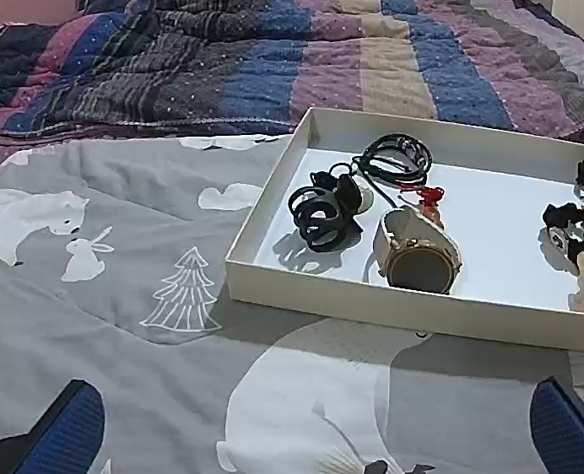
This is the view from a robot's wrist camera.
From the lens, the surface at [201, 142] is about 52.3 cm away.
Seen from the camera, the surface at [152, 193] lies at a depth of 44.8 cm.
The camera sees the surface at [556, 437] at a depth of 9.7 cm.
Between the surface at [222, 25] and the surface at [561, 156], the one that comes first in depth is the surface at [561, 156].
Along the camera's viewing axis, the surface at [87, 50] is 146.0 cm out.
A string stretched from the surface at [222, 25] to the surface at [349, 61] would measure 50.3 cm.
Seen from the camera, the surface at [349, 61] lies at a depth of 136.0 cm.
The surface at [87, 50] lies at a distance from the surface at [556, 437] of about 165.1 cm.
